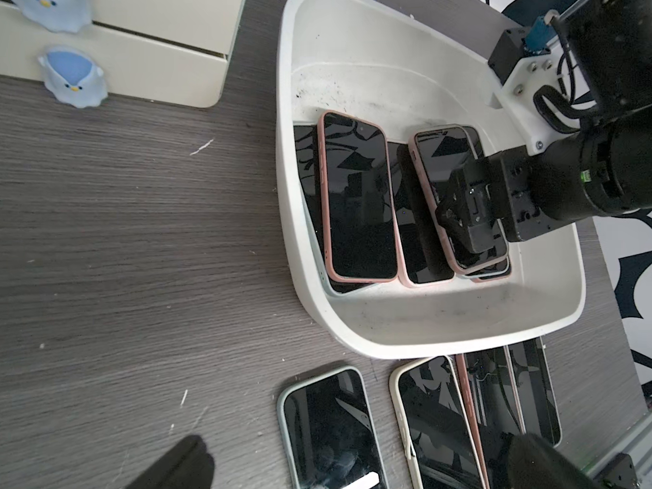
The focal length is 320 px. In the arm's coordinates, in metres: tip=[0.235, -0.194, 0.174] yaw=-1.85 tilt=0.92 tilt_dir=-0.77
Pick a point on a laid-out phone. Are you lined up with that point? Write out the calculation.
Laid-out phone: pixel (447, 477)
Going straight down, the gripper lands at: (234, 413)
Error right in the image ≈ 0.193 m
Error up in the image ≈ -0.060 m
Image right, in the arm's axes = (cos(yaw), sin(yaw)) = (cos(-1.85), sin(-1.85)) = (-0.276, -0.961)
Image up, in the arm's axes = (-sin(yaw), cos(yaw)) = (0.961, -0.276)
Move = error right × image right + error up × image up = 0.193 × (-0.276, -0.961) + (-0.060) × (0.961, -0.276) = (-0.111, -0.169) m
Goal = tip + move = (0.235, -0.194) + (-0.111, -0.169) = (0.124, -0.363) m
Distance to move = √((-0.111)² + (-0.169)²) = 0.202 m
Lined up (within 0.02 m)? 0.202 ≥ 0.02, so no
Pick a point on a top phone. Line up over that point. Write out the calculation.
Top phone: pixel (357, 201)
Going straight down, the gripper lands at: (234, 413)
Error right in the image ≈ 0.085 m
Error up in the image ≈ 0.166 m
Image right, in the arm's axes = (cos(yaw), sin(yaw)) = (cos(-1.85), sin(-1.85)) = (-0.276, -0.961)
Image up, in the arm's axes = (-sin(yaw), cos(yaw)) = (0.961, -0.276)
Move = error right × image right + error up × image up = 0.085 × (-0.276, -0.961) + 0.166 × (0.961, -0.276) = (0.136, -0.128) m
Goal = tip + move = (0.235, -0.194) + (0.136, -0.128) = (0.371, -0.322) m
Distance to move = √(0.136² + (-0.128)²) = 0.187 m
Already lined up (within 0.02 m)? 0.187 ≥ 0.02, so no
